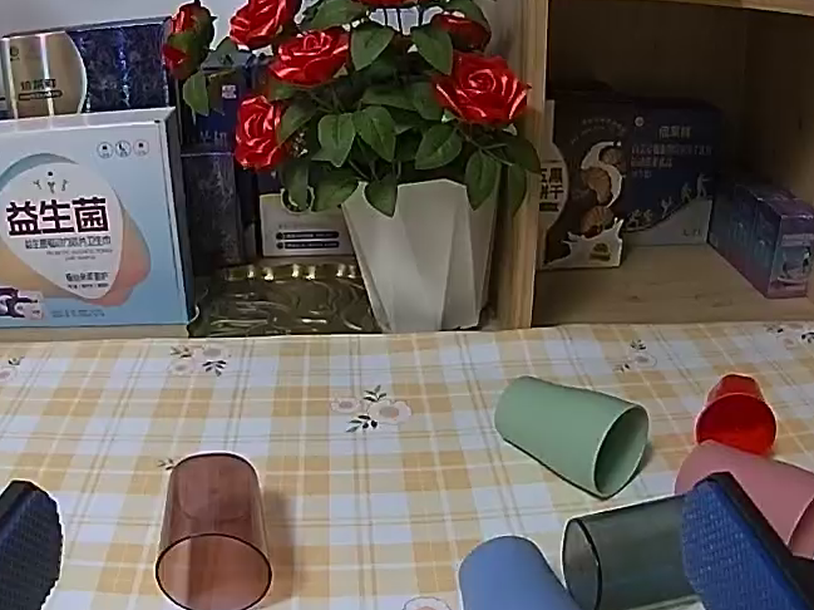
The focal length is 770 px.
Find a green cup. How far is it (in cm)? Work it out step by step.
Location: (591, 437)
Edges: (553, 470), (589, 390)
Span in pixels = sqrt((589 - 553)**2 + (470 - 390)**2) = 88 px
True span ~ 6.4 cm
Distance = focal length * true span / span in pixels = 770 * 6.4 / 88 = 56.0 cm
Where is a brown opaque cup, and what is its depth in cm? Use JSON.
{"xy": [215, 567], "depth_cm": 42.2}
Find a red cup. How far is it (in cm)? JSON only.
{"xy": [736, 414], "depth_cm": 56.8}
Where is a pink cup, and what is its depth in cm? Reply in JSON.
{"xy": [799, 505], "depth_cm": 41.3}
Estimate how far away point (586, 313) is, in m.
0.86
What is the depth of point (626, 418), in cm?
55.0
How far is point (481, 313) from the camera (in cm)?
84.4
